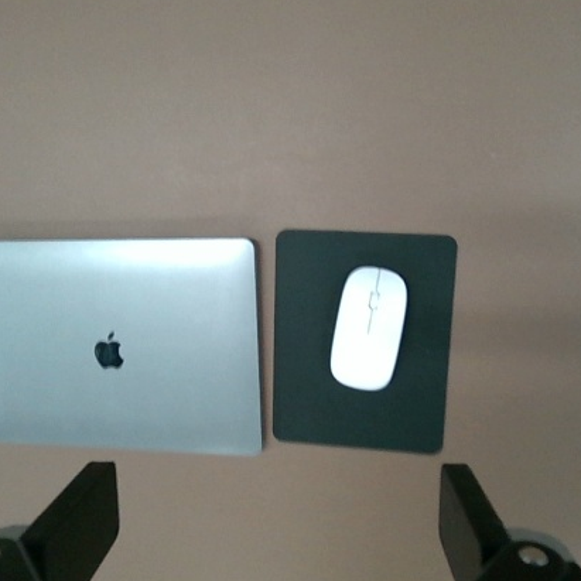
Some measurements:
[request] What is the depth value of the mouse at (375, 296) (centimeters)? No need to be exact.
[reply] I'd say 48cm.
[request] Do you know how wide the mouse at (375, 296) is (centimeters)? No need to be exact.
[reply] That'd be about 6cm.
